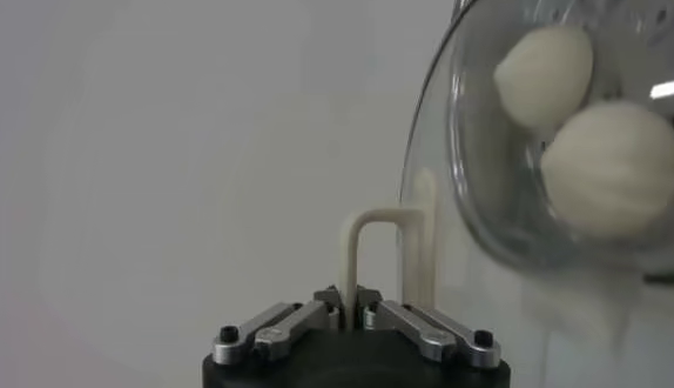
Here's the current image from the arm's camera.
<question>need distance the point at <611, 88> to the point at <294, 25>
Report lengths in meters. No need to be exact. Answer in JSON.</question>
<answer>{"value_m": 0.39}</answer>
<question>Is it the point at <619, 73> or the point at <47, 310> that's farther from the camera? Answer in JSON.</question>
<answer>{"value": "point at <47, 310>"}</answer>
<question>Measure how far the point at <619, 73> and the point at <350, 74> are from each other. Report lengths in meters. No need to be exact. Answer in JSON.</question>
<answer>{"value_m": 0.33}</answer>
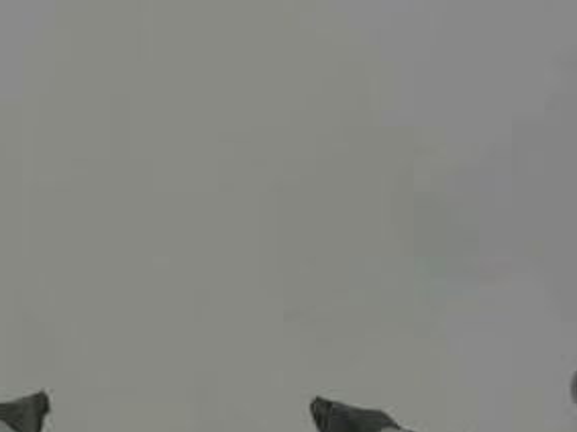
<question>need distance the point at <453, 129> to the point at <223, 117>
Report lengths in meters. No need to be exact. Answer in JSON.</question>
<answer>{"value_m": 0.22}</answer>
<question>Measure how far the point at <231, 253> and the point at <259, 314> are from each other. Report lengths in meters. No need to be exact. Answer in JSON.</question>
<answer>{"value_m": 0.07}</answer>
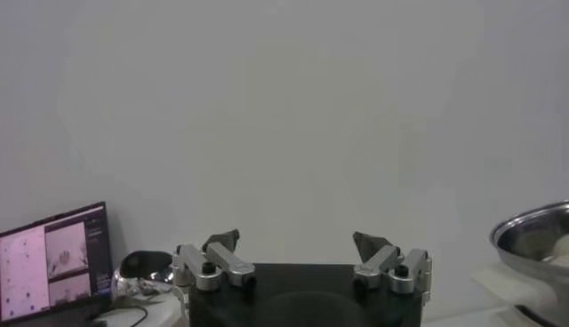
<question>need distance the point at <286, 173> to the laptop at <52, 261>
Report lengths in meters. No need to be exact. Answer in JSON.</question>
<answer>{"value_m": 0.66}</answer>
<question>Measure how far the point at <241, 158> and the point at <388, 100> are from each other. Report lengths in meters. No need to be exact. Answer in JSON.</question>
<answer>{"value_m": 0.37}</answer>
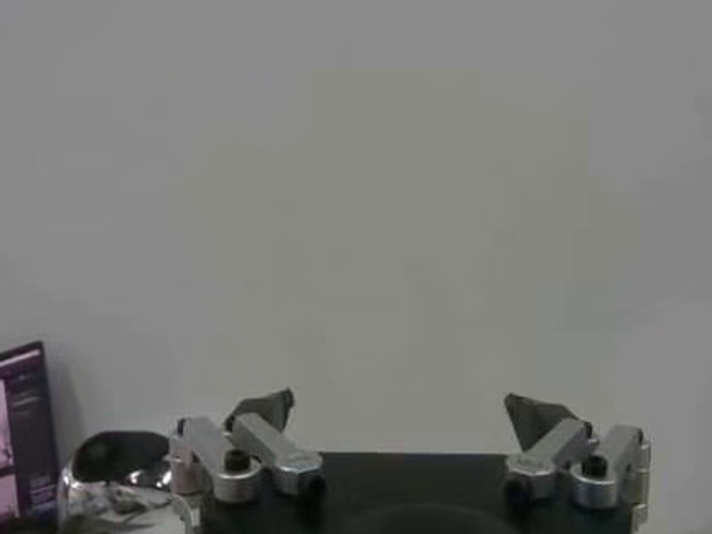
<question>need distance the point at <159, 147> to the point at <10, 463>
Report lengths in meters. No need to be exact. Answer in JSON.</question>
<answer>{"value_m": 0.48}</answer>
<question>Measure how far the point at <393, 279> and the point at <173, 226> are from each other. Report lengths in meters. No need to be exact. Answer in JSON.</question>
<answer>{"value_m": 0.31}</answer>
